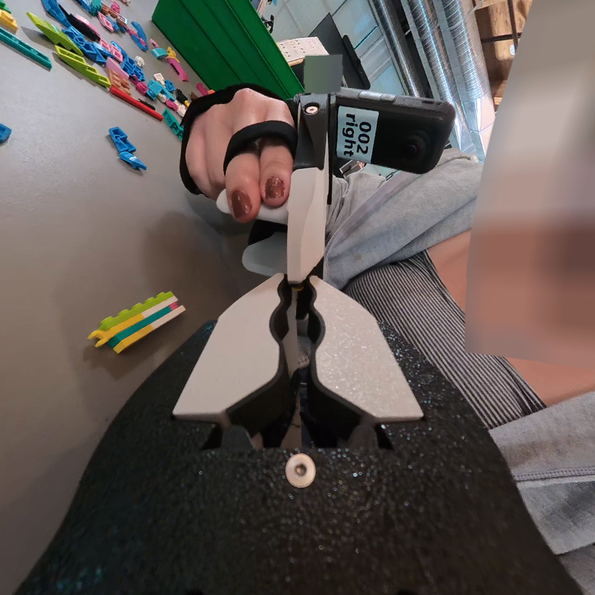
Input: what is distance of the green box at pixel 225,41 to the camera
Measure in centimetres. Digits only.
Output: 39.4
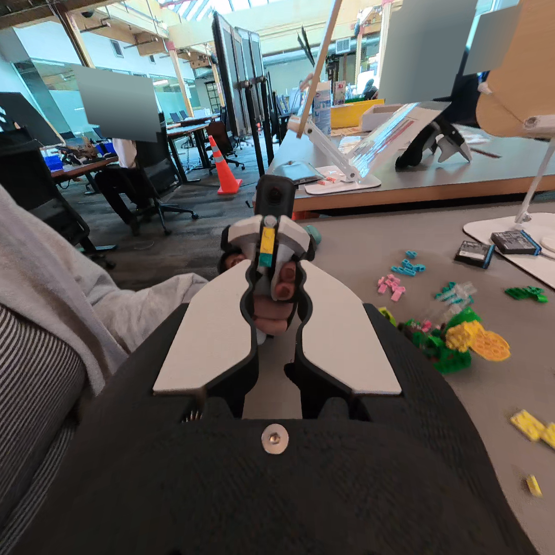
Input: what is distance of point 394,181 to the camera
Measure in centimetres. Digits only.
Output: 52.4
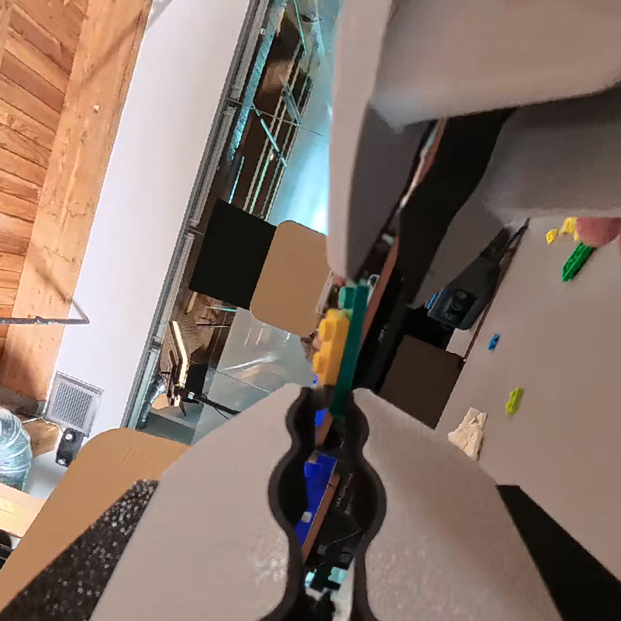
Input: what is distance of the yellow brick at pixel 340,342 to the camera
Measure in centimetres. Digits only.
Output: 12.1
